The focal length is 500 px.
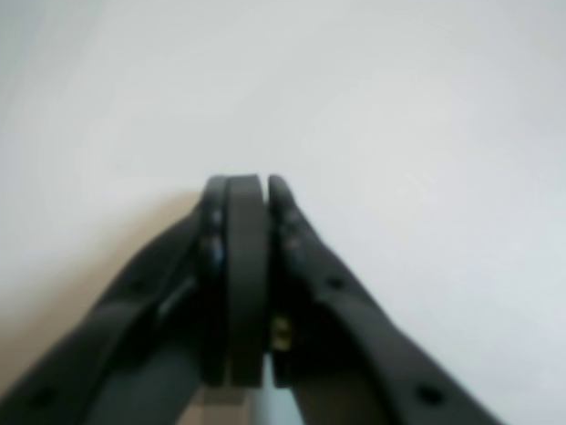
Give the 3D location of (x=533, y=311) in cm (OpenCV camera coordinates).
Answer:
(5.5, 2.2, 11.4)

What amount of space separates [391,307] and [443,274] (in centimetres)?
1.4

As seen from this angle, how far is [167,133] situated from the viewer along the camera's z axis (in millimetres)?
127

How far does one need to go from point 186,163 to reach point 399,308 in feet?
0.204

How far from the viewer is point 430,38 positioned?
0.421 feet

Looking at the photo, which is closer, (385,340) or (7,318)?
(385,340)

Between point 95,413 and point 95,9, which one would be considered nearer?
point 95,413

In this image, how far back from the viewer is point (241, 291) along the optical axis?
0.095 m

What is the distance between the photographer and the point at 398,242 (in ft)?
0.388

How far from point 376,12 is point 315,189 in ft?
0.160

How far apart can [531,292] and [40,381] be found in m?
0.102

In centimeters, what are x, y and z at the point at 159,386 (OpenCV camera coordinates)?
(-2.1, 2.9, 8.1)

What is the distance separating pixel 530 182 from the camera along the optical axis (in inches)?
4.72

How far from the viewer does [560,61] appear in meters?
0.126

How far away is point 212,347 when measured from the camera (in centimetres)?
9.9

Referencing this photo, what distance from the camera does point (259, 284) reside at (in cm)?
9.5

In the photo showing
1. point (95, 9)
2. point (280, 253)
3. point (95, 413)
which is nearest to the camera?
point (95, 413)

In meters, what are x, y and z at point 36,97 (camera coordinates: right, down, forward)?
(-0.068, -0.032, 0.132)

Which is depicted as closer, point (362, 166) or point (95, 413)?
point (95, 413)

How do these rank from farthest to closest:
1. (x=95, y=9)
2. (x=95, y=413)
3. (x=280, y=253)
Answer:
1. (x=95, y=9)
2. (x=280, y=253)
3. (x=95, y=413)

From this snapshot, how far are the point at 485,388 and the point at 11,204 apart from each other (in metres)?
0.124

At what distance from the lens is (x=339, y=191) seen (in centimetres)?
12.1

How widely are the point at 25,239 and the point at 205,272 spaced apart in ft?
0.200
